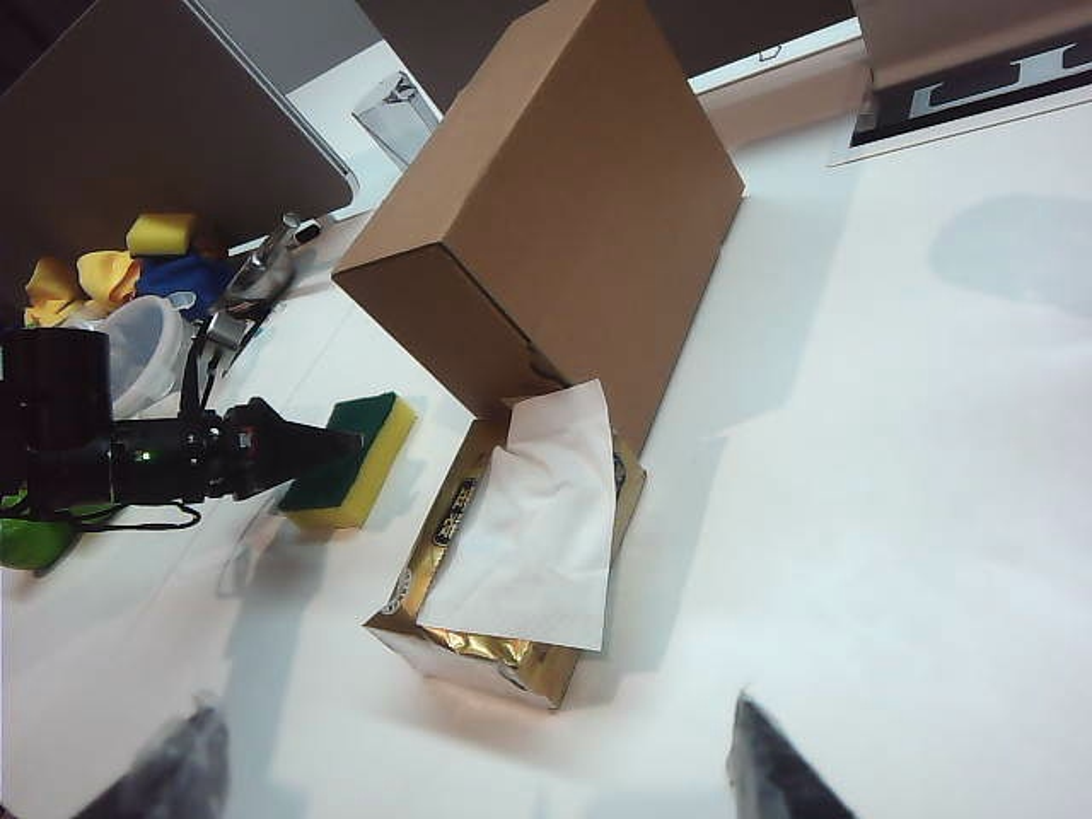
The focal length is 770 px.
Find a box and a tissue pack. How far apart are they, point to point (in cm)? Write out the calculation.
Box: at (546, 205), depth: about 38.5 cm
Tissue pack: at (514, 565), depth: about 35.8 cm
Offset in the image plane: about 17.4 cm
Depth offset = 38.5 - 35.8 = 2.7 cm
Total distance = sqrt(offset in the image plane^2 + depth offset^2) = sqrt(17.4^2 + 2.7^2) = 17.6 cm
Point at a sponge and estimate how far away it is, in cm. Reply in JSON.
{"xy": [360, 458], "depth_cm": 56.1}
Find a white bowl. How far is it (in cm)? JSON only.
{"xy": [128, 333], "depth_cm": 92.5}
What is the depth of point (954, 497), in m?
0.323
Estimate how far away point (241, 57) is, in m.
0.840
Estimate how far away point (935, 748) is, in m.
0.270
